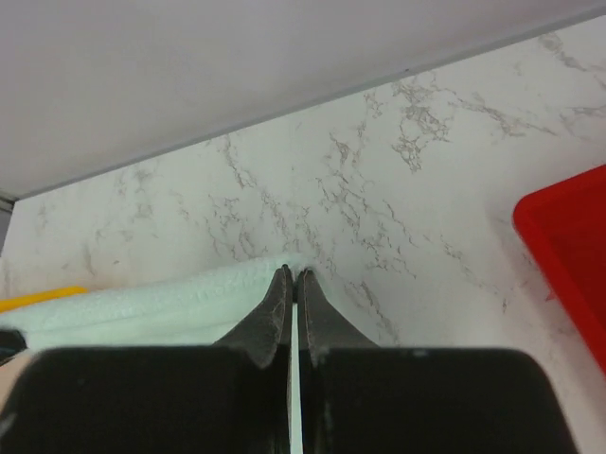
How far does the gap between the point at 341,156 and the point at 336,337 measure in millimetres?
405

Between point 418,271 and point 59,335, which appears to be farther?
point 418,271

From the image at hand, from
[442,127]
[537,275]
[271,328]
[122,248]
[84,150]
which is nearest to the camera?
[271,328]

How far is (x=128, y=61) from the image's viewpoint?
0.45 metres

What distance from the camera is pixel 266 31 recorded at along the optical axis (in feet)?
1.38

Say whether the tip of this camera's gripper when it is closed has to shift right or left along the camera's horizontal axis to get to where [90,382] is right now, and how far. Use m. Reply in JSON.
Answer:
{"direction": "left", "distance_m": 0.017}

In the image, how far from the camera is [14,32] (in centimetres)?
40.6

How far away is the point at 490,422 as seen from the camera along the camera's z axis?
1.17 inches

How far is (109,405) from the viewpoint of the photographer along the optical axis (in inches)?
1.21

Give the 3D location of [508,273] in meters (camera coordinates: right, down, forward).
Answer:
(0.198, 0.044, 0.351)

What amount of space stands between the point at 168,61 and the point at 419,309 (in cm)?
41.0

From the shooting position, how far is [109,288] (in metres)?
0.54

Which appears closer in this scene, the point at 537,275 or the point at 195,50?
the point at 537,275

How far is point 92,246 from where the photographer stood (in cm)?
58.5

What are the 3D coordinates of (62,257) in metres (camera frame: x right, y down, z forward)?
(-0.393, 0.049, 0.603)

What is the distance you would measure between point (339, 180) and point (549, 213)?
22.7cm

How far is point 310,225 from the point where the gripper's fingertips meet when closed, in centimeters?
30.2

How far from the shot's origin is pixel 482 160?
0.40m

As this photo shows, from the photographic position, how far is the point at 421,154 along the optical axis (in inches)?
16.82

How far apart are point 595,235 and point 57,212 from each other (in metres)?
0.77

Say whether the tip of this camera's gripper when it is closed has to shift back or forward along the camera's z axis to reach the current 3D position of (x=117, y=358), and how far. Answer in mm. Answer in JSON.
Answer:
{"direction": "back", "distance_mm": 116}

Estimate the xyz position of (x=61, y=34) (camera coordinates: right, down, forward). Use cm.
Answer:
(-26.9, -21.7, 41.0)

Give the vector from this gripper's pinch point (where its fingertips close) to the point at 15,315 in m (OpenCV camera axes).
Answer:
(-0.175, 0.034, 0.078)

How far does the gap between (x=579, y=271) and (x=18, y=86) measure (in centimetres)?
66.7

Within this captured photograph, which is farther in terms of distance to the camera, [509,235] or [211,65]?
[211,65]

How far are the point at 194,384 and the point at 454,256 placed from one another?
38.1 centimetres

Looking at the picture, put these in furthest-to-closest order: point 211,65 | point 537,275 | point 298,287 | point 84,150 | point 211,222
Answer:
point 84,150, point 211,222, point 211,65, point 537,275, point 298,287
